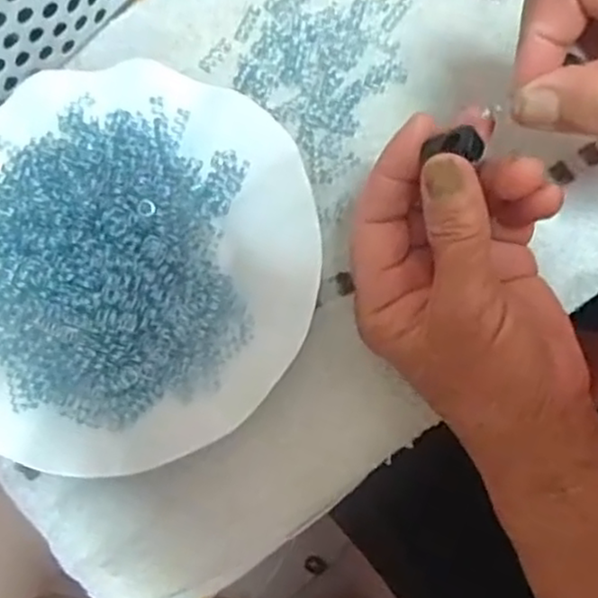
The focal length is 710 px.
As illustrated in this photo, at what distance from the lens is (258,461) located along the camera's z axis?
30.1 centimetres

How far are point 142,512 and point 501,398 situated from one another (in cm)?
15.6

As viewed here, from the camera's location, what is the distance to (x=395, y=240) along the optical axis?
0.287 metres

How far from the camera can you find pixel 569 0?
0.238 metres

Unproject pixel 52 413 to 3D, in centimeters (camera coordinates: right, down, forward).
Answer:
(-10.6, 4.9, 30.4)

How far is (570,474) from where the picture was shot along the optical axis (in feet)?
0.895

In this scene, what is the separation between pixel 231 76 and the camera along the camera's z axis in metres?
0.357

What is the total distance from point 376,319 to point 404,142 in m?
0.069

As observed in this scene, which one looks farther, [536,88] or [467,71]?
[467,71]

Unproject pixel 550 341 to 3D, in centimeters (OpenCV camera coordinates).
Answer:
(10.0, 1.7, 28.1)

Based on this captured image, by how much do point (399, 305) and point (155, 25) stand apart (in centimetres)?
19.7

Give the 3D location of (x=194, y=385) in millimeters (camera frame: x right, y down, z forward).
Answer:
(-44, 37, 303)

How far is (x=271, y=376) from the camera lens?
0.302 meters

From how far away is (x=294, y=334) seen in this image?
0.307 m

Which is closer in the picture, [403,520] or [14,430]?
[14,430]

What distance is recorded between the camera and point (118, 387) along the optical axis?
30.1cm

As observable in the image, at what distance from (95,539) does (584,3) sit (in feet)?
0.908

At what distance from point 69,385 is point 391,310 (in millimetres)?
140

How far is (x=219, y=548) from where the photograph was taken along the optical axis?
0.295 meters

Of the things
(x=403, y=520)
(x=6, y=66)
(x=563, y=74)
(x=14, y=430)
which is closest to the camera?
(x=563, y=74)

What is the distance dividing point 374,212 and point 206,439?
11.6cm

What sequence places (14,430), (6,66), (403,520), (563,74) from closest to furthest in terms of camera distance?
1. (563,74)
2. (14,430)
3. (6,66)
4. (403,520)

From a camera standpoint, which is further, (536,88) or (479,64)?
(479,64)
